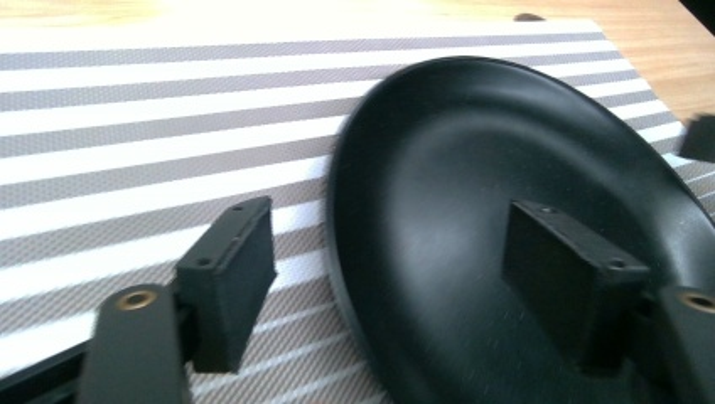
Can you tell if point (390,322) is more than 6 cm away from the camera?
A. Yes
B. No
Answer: A
